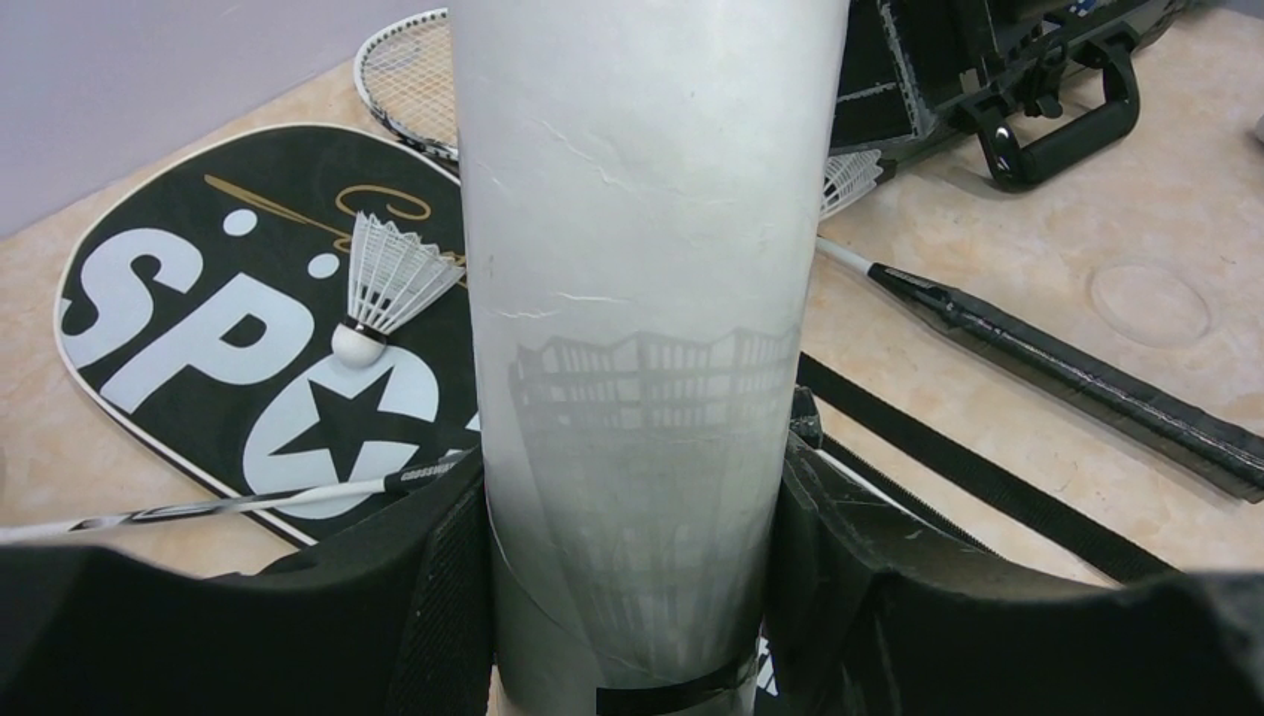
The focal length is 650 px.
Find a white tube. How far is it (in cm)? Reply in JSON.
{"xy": [647, 105], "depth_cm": 7.5}
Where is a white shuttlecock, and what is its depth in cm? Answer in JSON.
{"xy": [401, 275], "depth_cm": 34.4}
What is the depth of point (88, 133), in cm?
45.0
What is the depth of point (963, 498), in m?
0.31
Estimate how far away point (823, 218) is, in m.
0.39
